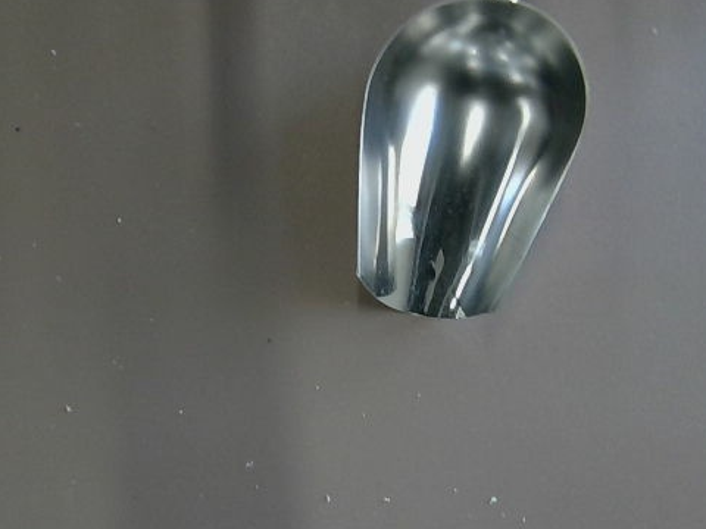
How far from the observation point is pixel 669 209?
0.337m

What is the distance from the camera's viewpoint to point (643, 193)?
338 millimetres

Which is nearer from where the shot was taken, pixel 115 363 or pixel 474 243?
pixel 474 243

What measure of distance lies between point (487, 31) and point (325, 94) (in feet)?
0.275

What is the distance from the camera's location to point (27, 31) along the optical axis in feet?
1.120

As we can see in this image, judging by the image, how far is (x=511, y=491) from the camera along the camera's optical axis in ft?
1.098

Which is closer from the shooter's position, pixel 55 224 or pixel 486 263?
pixel 486 263

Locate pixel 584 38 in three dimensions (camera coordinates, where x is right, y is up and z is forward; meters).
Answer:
(0.114, 0.111, 0.339)

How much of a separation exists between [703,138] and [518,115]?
101 millimetres

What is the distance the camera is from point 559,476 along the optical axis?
1.099 feet

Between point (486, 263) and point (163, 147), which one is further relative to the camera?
point (163, 147)

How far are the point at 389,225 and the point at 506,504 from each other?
0.149 metres

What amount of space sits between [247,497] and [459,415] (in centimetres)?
11.3

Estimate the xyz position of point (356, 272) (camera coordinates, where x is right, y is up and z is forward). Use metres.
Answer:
(0.002, -0.004, 0.338)

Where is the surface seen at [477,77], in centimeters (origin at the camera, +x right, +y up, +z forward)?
(5.6, 8.4, 30.8)

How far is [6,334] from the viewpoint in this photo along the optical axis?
1.109 feet

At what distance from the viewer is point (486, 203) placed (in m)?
0.314

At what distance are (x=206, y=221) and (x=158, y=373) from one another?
0.264 ft

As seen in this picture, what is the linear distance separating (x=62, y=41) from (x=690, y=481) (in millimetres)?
380

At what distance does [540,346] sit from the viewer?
1.103 feet

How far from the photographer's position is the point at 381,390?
336 millimetres
